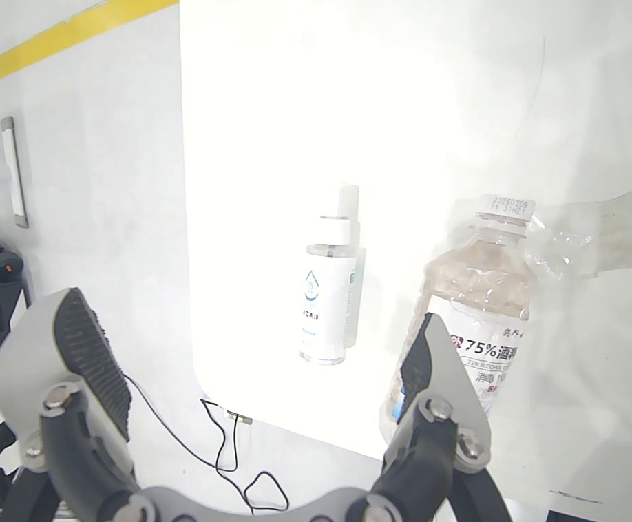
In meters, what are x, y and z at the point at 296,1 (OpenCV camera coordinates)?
(-0.015, -0.201, 0.271)

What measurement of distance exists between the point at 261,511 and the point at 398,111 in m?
1.362

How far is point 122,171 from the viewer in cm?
113.1

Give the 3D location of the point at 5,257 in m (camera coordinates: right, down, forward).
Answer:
(-1.476, -0.039, 1.327)

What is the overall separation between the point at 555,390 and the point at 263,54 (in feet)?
1.121

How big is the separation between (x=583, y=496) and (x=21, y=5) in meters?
2.108

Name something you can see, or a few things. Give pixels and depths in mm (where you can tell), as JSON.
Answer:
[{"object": "clear alcohol bottle", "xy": [478, 306]}, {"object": "small spray bottle", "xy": [327, 292], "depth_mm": 255}]

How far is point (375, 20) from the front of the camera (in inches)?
10.09

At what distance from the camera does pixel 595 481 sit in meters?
0.245

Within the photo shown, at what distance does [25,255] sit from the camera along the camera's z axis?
1369mm

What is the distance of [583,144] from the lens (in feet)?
0.752

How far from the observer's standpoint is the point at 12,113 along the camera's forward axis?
1.283m

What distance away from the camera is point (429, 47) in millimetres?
249

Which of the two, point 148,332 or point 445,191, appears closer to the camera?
point 445,191

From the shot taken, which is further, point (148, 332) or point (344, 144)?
point (148, 332)

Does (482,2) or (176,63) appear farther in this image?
(176,63)

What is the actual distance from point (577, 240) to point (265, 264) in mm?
227

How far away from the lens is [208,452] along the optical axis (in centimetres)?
115.5
